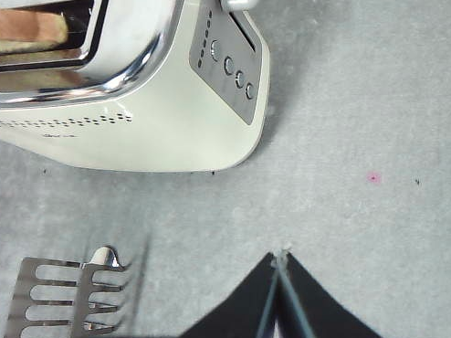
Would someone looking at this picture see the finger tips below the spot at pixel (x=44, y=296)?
no
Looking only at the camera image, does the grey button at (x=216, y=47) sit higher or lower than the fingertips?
higher
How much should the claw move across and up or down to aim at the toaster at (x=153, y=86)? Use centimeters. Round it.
8 cm left / 4 cm up
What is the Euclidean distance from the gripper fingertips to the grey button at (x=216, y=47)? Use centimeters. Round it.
20 cm
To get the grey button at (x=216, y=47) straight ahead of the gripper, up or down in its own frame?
up
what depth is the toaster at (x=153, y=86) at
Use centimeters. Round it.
25 cm
